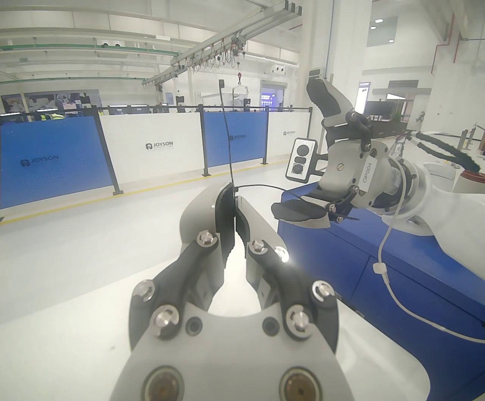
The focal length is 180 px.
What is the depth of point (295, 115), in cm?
393.1
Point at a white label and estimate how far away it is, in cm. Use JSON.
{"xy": [371, 162], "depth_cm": 22.6}
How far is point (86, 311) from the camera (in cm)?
40.5
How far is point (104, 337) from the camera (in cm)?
35.9
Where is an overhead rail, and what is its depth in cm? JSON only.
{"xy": [221, 49], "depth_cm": 515.5}
